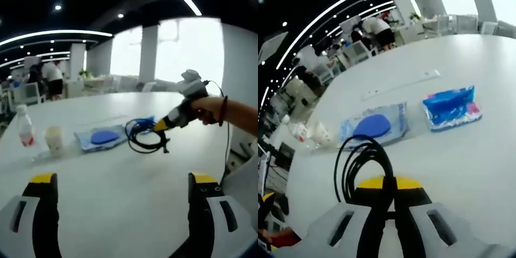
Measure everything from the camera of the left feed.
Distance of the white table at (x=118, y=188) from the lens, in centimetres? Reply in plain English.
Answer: Around 24.2 cm.
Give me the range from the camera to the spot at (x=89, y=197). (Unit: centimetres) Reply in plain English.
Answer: Maybe 20.8 cm.
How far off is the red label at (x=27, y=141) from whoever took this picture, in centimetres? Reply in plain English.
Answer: Estimated at 22.0 cm.
